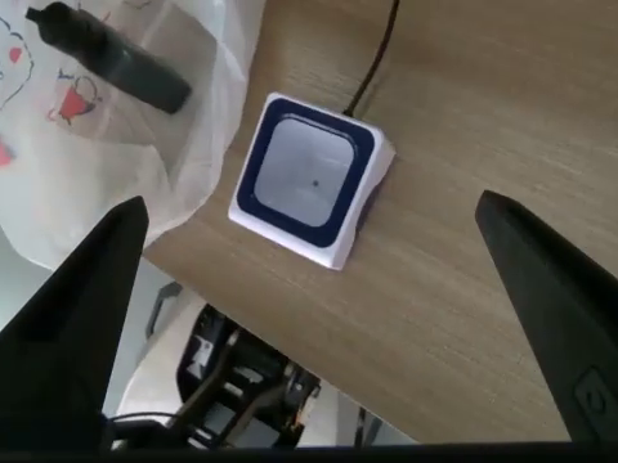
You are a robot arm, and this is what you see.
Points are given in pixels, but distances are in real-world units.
Determine the distance from the spot at 321,90 to the spot at 417,247. Answer in a sentence.
The segment joining the spot at 321,90 and the spot at 417,247 has a length of 15.0cm.
Let me know the depth of the spot at 496,336. Answer in a sentence.
The spot at 496,336 sits 30.5cm from the camera.
How far into the scene is the spot at 327,121, counting from the camera? Answer in a sentence.
Looking through the camera, the spot at 327,121 is about 29.7cm away.
depth of the spot at 321,90
Answer in a sentence.
The distance between the lens and the spot at 321,90 is 34.9cm.
Depth to the spot at 417,247, please. Answer in a sentence.
The camera sees the spot at 417,247 at a depth of 32.3cm.
